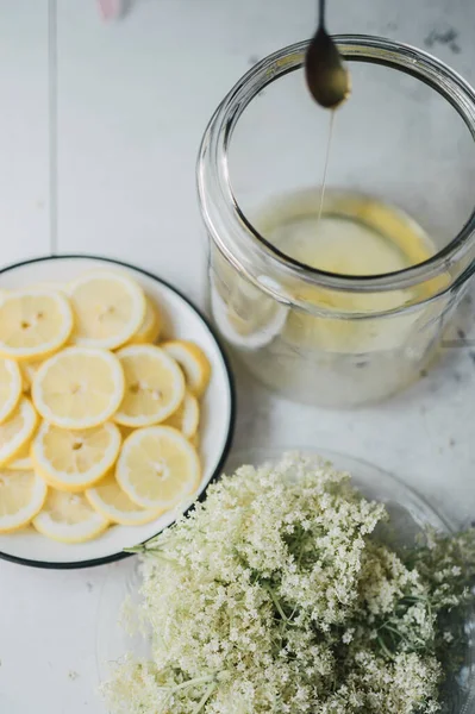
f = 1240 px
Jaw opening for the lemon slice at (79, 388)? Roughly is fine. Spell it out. fifty-seven millimetres
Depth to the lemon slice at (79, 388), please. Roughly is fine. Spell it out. seven hundred fifty-two millimetres
